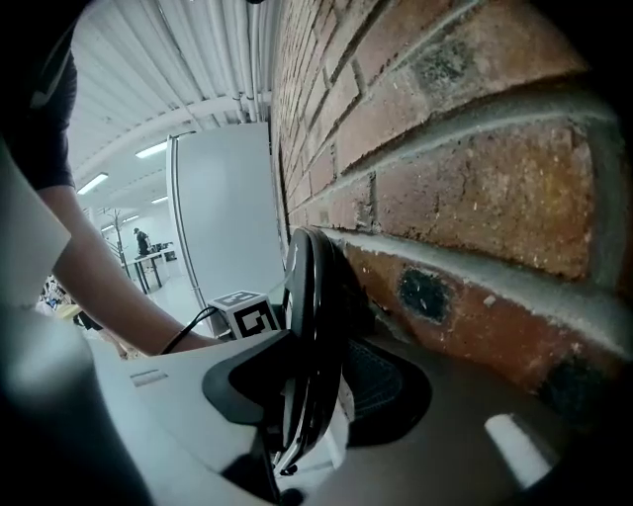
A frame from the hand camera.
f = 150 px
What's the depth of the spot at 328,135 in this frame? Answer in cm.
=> 15.3 centimeters
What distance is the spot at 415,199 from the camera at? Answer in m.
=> 0.069 meters
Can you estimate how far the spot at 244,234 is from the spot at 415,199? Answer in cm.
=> 75.5 centimeters
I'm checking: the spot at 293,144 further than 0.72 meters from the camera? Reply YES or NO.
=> NO
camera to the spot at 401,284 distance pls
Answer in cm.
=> 8.7 centimeters
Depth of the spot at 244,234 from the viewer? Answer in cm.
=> 69.8 centimeters
